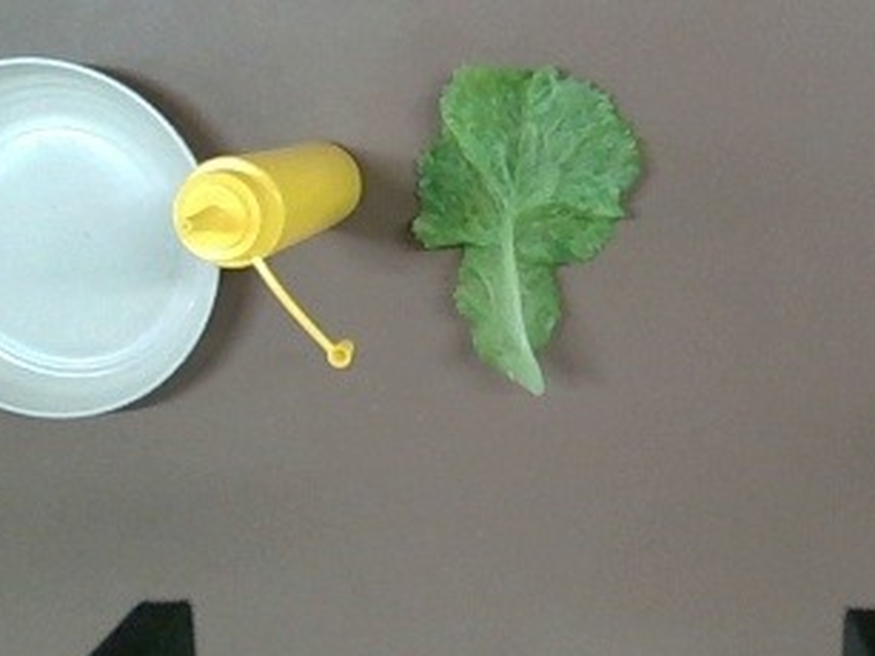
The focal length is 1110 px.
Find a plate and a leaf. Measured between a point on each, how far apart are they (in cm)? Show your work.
Plate: at (35, 272), depth ≈ 61.6 cm
Leaf: at (528, 172), depth ≈ 58.1 cm
Offset across the image ≈ 28.5 cm
Depth offset = 61.6 - 58.1 = 3.5 cm
Straight-line distance = sqrt(offset across the image^2 + depth offset^2) = sqrt(28.5^2 + 3.5^2) = 28.7 cm
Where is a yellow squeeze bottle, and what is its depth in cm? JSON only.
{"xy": [249, 206], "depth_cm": 45.7}
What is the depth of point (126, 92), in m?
0.58
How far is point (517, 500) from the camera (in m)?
0.63
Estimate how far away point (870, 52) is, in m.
0.58
